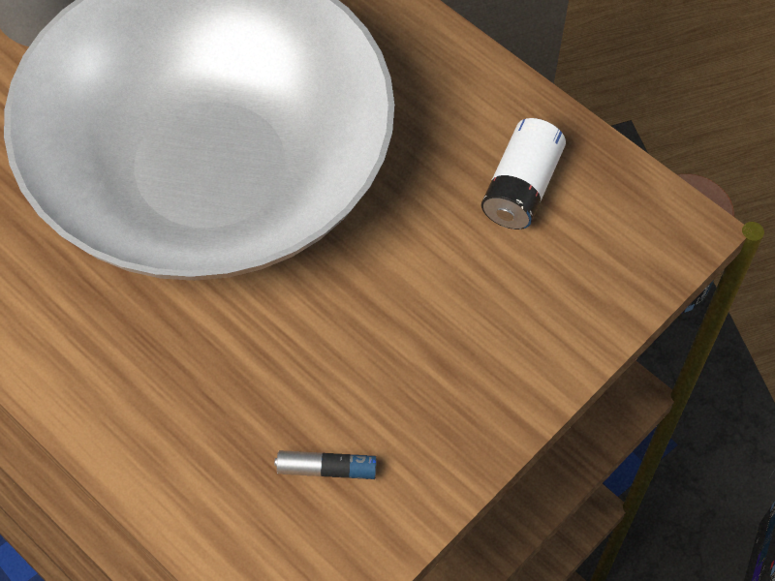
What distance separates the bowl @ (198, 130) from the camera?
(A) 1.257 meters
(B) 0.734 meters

(B) 0.734 meters

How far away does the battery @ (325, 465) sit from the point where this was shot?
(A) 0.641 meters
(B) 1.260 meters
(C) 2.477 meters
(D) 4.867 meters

(A) 0.641 meters

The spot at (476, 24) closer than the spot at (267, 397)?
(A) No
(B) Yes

(A) No

